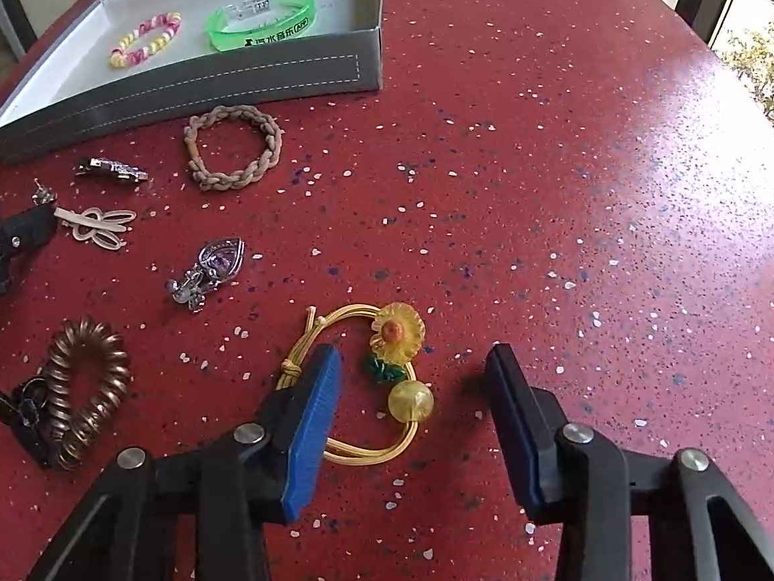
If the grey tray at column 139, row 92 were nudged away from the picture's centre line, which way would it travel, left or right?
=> left
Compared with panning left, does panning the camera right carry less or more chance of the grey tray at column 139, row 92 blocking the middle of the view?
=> less
